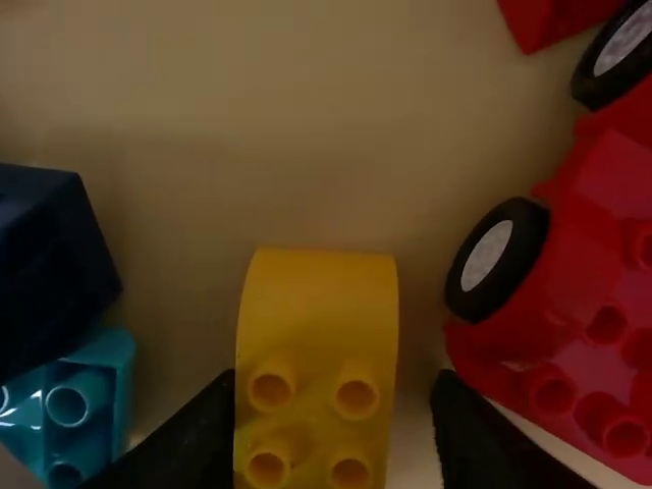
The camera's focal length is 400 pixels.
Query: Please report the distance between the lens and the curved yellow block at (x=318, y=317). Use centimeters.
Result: 7.7cm, roughly.
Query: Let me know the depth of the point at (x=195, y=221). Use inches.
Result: 3.8in, roughly.
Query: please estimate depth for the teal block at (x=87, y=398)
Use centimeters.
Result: 8.0cm or so.
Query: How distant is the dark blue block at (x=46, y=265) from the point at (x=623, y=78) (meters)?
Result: 0.111m
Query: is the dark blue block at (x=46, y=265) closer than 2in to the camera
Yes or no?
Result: no
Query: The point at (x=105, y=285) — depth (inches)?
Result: 3.6in or so.
